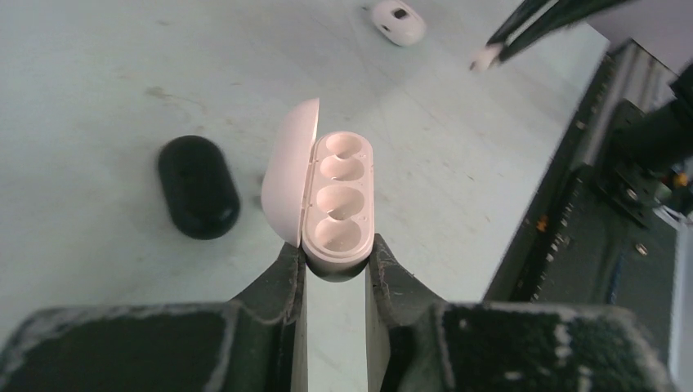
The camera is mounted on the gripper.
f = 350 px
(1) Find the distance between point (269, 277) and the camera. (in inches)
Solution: Approximately 3.7 in
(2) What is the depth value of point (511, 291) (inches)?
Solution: Approximately 10.7 in
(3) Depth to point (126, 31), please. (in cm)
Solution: Approximately 25.7 cm
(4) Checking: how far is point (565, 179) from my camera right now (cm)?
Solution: Approximately 36.5 cm
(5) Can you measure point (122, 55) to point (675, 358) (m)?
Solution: Approximately 0.482 m
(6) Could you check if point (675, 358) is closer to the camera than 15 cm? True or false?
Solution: False
